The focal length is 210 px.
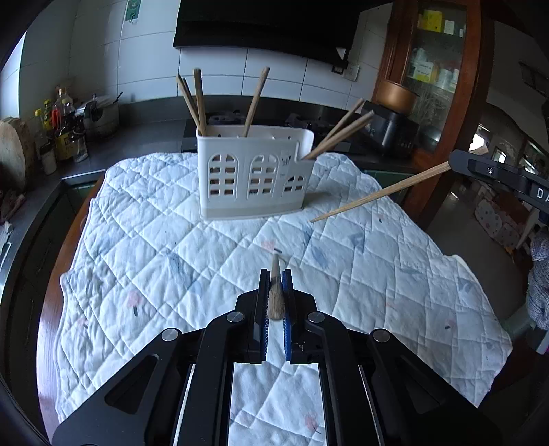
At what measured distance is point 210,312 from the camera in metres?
0.22

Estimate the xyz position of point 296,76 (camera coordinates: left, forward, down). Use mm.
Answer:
(-108, 941, -780)

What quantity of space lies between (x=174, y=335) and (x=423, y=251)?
18.33 inches

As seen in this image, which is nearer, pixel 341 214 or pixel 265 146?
pixel 265 146

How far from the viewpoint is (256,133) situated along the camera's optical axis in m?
0.33

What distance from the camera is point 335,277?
294 millimetres

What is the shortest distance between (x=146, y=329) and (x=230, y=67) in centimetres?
107.9

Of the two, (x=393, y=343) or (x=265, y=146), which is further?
(x=265, y=146)

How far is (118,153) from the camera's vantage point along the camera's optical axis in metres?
0.54

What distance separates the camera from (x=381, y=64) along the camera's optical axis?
0.96 meters

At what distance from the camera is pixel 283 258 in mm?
306

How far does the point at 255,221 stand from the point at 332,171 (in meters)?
0.32

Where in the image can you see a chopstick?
(276, 291)

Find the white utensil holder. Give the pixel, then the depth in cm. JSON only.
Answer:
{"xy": [254, 175], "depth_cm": 31.2}

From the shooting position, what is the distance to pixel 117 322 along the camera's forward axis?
0.18 metres

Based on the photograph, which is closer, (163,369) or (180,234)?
(163,369)

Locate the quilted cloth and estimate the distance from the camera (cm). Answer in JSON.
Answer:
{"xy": [171, 247], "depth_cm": 28.6}

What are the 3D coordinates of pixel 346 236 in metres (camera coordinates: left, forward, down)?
(-0.126, 0.368, 0.026)

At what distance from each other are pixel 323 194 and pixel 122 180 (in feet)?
1.54

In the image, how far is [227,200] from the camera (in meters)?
0.33
